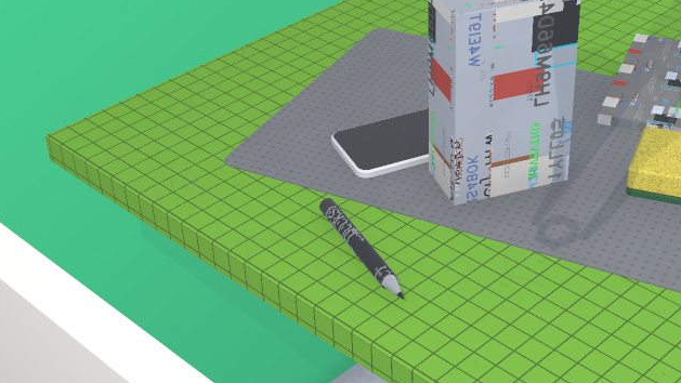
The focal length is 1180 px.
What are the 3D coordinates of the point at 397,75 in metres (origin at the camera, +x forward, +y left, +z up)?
(1.105, -0.054, 0.109)

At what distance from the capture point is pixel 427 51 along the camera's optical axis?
3.746ft

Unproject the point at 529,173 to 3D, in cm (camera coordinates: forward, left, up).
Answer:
(93.0, -15.0, 1.4)

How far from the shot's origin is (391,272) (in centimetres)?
84.1

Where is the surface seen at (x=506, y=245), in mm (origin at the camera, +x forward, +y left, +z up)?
(881, -124, -40)

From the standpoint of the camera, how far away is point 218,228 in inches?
36.06

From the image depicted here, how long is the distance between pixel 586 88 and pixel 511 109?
0.204 meters

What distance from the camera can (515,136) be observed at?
90.6 centimetres

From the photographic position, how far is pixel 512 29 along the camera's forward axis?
85.2cm

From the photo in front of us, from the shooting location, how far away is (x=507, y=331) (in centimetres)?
80.1

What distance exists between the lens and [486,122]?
89.0cm

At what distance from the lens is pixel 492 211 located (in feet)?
3.005

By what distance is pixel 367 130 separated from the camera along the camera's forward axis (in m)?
1.009
